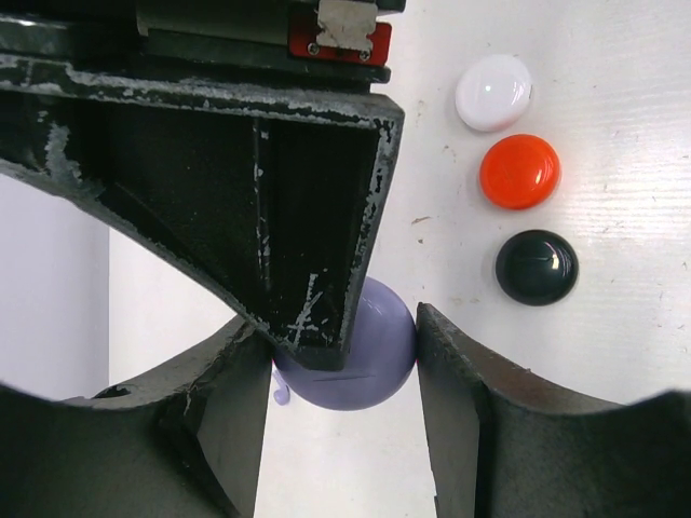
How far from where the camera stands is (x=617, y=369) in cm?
25.6

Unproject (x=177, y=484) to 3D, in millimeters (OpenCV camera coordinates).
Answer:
(-27, 36, 68)

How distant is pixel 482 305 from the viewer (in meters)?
0.301

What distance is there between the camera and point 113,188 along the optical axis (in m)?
0.085

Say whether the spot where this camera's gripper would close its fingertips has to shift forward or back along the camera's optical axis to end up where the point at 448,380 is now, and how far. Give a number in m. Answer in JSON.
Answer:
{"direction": "back", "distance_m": 0.050}

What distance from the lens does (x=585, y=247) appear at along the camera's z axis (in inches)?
10.41

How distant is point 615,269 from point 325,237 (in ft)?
0.770

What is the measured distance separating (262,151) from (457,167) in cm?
25.5

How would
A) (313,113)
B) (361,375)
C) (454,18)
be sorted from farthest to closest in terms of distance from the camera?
(454,18) > (361,375) > (313,113)

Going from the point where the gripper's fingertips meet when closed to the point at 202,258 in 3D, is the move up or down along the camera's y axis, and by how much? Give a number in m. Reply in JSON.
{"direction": "up", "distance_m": 0.019}

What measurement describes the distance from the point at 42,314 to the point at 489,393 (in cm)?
62.7

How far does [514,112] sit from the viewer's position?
0.278 m

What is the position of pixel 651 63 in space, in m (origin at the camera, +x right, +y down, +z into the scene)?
(0.178, -0.117, 0.244)

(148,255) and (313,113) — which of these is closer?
(313,113)

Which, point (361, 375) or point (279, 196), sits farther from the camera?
point (361, 375)

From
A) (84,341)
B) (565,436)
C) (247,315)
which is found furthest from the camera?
(84,341)

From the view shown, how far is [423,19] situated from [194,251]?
12.07 inches

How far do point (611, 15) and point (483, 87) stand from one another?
8.1 cm

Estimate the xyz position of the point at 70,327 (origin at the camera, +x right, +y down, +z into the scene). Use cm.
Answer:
(-37.3, 8.7, 56.8)

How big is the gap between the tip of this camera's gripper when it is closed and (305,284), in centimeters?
5.3

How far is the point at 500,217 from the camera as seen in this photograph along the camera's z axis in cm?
29.3

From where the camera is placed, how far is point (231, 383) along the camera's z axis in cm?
9.5

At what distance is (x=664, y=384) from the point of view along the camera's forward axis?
243mm

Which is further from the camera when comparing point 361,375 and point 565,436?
point 361,375

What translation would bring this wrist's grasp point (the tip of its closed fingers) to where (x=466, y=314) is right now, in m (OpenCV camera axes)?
(0.088, 0.019, 0.158)

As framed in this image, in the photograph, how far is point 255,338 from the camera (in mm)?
116

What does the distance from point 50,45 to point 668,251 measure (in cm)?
29.3
